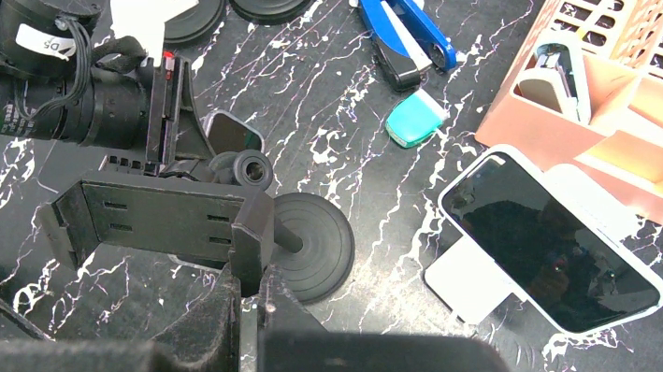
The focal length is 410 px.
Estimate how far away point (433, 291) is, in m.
0.391
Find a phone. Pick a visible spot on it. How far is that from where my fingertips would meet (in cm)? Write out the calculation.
Where the fingertips would meet: at (254, 273), depth ≈ 14.9 cm
Phone: at (582, 277), depth ≈ 28.8 cm
Ahead = object depth - fingertip depth = 28.8 - 14.9 = 13.9 cm
Right of the fingertips ≈ 22.8 cm
Down from the fingertips ≈ 2.0 cm
Distance = √(ahead² + right² + down²) = √(13.9² + 22.8² + 2.0²) = 26.8 cm
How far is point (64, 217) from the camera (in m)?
0.128
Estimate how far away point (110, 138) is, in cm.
29.5
